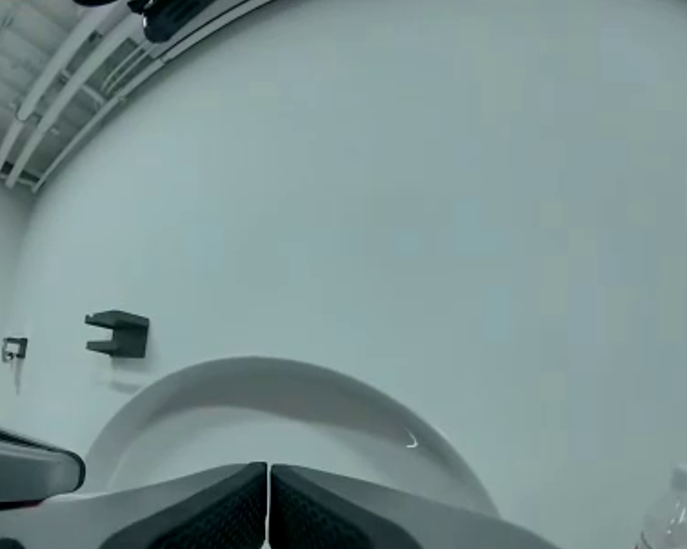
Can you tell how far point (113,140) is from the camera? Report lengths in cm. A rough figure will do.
~108 centimeters.
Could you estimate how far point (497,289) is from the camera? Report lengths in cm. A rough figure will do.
~38 centimeters.
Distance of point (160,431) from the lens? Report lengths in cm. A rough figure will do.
~17 centimeters.
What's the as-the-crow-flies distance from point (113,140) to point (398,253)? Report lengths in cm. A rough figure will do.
~154 centimeters.
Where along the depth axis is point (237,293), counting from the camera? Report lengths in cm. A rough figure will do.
~49 centimeters.
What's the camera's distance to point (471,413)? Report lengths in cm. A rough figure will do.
~32 centimeters.
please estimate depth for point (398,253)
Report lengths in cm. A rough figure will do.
~44 centimeters.
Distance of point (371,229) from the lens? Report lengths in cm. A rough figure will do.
~46 centimeters.
